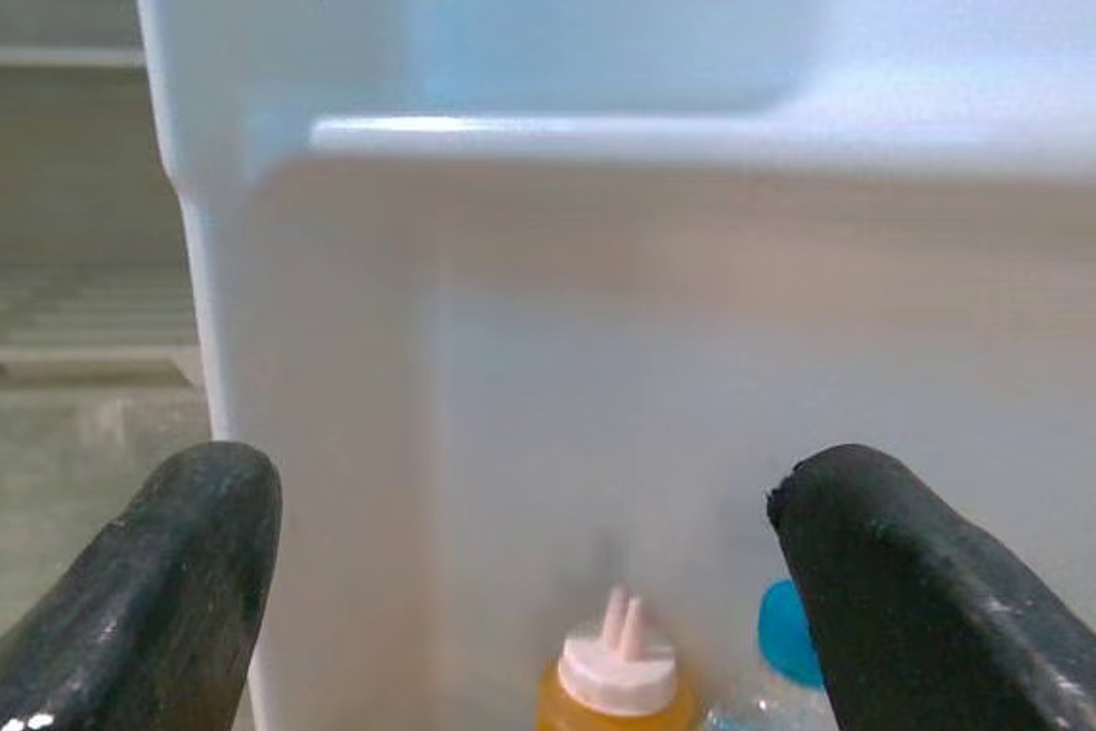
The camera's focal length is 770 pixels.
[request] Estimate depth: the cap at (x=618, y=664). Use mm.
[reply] The camera is 220 mm from the cap at (x=618, y=664).
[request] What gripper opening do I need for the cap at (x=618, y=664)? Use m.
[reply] Approximately 0.032 m.
